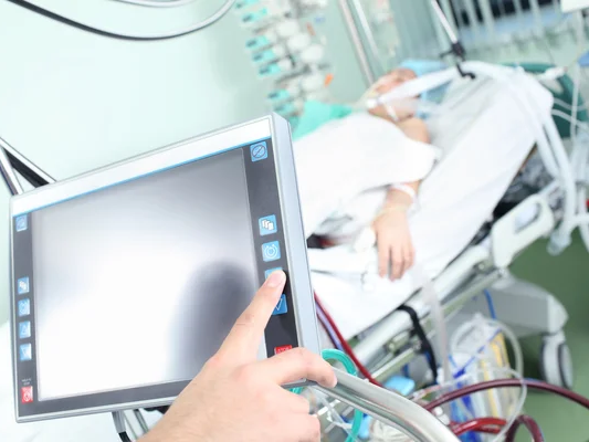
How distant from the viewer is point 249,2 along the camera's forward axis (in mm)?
2042

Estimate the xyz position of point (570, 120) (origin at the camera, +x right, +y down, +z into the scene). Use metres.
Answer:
(0.79, -0.29, 1.61)

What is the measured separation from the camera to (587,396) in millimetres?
1592

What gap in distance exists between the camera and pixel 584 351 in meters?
1.74

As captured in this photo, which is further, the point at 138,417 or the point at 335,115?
the point at 335,115

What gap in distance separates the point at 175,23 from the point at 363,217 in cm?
119

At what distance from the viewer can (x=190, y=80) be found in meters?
2.13

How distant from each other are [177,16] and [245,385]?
75.5 inches

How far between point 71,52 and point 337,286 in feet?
3.92

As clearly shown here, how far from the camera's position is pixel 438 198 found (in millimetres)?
1396

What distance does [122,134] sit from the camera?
1.92 m

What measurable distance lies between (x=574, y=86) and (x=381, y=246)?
85 cm

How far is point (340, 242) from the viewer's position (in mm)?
1431

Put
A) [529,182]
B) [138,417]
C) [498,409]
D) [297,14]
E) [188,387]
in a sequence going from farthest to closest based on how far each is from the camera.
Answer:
[297,14] → [529,182] → [498,409] → [138,417] → [188,387]

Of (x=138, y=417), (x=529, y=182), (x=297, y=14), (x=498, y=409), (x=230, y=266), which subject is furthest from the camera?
(x=297, y=14)

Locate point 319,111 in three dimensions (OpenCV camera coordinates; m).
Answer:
(0.08, -0.35, 1.82)

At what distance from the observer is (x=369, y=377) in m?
1.06

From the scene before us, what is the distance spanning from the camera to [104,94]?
74.3 inches

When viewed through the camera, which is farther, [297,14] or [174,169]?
[297,14]

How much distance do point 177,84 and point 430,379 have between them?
4.44 ft

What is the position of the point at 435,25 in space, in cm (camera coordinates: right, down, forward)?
(62, -85, 249)

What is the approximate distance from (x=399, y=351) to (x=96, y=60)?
1.34 meters

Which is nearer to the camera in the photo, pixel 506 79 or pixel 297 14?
pixel 506 79
